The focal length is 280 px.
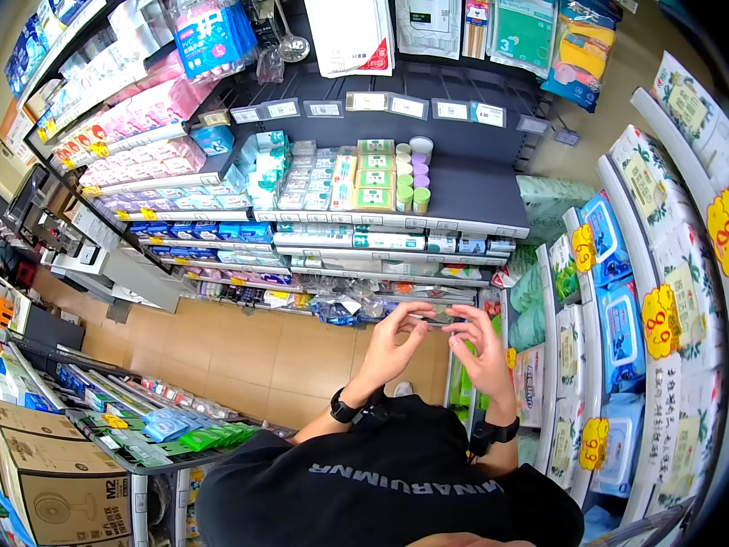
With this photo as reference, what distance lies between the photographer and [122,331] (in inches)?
70.28

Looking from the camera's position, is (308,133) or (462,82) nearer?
(462,82)

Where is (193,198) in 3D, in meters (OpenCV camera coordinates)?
(-0.584, -0.262, 0.819)

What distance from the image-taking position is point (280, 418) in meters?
1.476

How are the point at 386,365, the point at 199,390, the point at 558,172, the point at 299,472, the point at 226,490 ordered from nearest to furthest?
1. the point at 226,490
2. the point at 299,472
3. the point at 386,365
4. the point at 558,172
5. the point at 199,390

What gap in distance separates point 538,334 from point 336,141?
35.52 inches

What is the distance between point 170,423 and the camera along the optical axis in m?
0.647

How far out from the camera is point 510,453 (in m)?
0.370

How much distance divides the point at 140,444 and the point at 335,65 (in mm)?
1010

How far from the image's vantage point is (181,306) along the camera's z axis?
1837 millimetres

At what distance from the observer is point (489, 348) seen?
364mm

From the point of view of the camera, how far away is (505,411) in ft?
1.167

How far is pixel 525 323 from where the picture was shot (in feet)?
2.582

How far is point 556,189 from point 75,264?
8.695 ft

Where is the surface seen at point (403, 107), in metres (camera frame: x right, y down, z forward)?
(0.078, -0.310, 0.461)

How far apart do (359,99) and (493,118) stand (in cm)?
26.6

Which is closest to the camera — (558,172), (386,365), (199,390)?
(386,365)

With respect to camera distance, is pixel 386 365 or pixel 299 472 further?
pixel 386 365

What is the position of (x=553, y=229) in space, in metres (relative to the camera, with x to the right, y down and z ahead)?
(0.748, -0.171, 0.921)

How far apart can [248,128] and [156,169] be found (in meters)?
0.330

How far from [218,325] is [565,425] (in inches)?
77.08

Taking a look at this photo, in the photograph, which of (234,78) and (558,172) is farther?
(558,172)

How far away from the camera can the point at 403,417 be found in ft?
1.765
